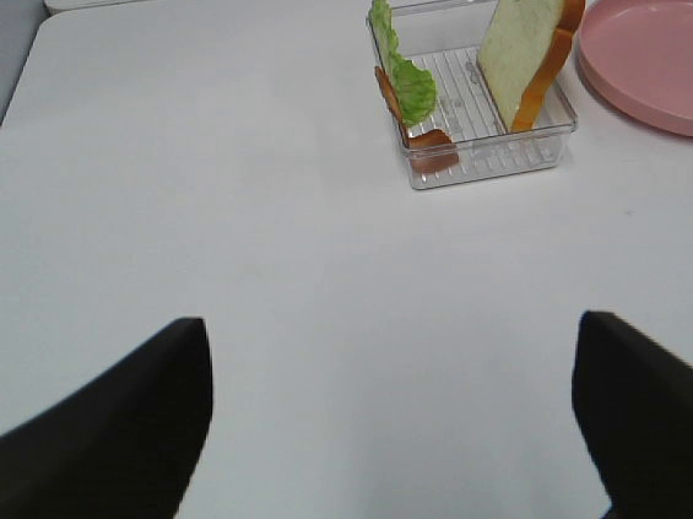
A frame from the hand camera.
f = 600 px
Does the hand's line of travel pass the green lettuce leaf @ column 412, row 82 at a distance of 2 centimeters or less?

no

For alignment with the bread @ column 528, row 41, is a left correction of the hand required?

no

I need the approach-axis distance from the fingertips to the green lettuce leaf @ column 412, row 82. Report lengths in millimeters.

about 446 millimeters

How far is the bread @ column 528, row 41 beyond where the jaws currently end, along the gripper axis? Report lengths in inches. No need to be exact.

about 15 inches

